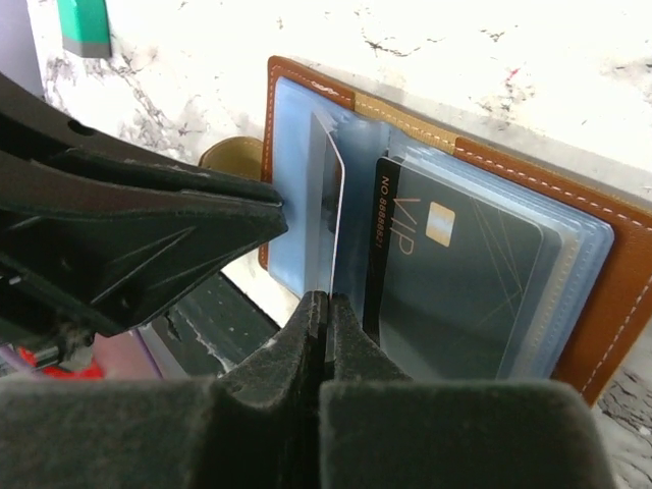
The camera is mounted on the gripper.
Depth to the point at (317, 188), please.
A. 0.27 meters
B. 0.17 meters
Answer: B
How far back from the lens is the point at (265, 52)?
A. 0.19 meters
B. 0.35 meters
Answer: A
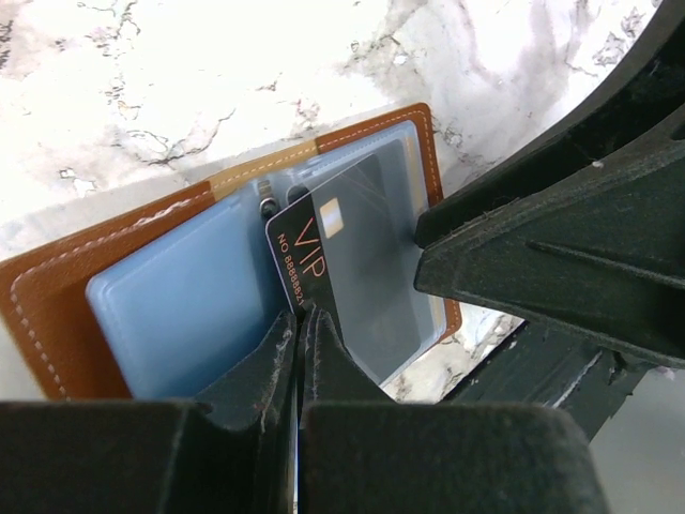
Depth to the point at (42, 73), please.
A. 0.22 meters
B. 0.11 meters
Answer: B
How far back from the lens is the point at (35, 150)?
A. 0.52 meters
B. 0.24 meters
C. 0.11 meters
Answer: C
